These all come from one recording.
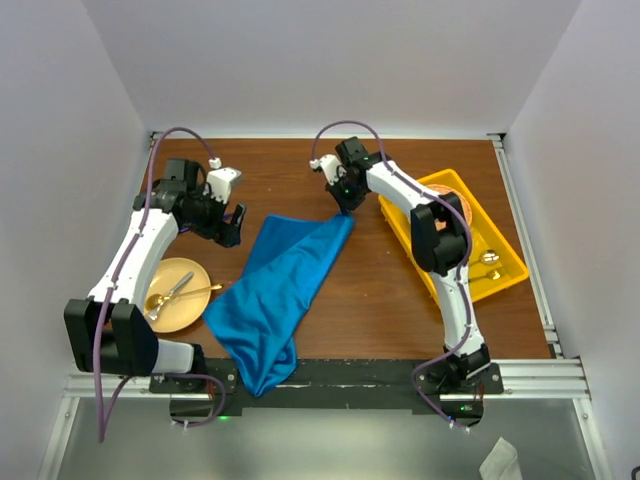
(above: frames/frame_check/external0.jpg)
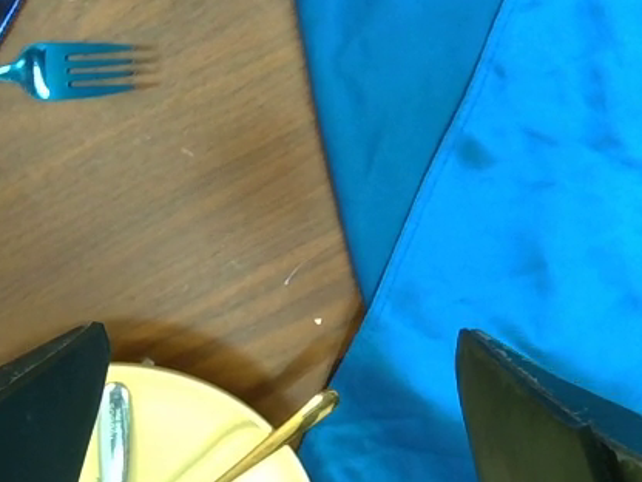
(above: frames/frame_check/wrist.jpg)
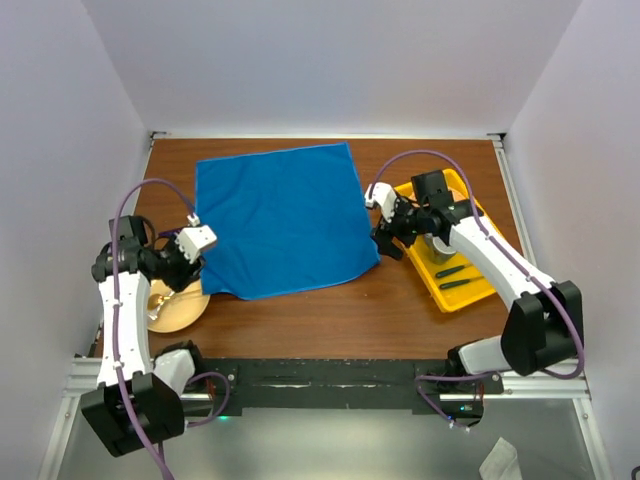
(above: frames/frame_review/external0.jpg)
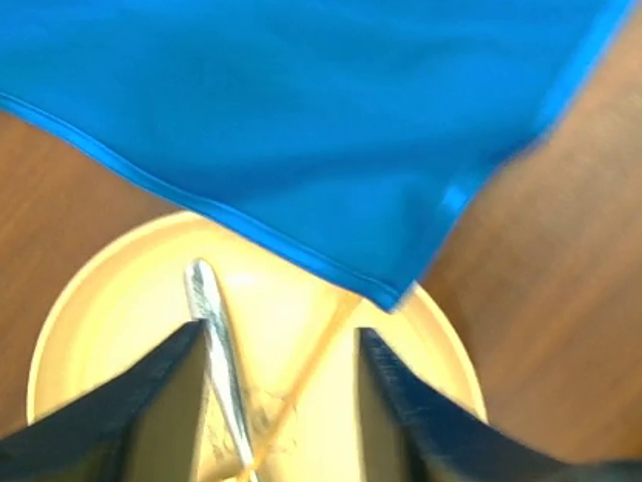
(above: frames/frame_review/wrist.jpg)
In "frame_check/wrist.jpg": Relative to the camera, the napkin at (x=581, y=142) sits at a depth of 29 centimetres.
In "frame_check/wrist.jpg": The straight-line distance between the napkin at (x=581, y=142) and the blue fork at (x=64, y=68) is 24 centimetres.
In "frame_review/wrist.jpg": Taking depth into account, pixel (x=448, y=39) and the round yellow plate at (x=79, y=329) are 20 centimetres apart.
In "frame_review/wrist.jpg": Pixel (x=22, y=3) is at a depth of 26 centimetres.
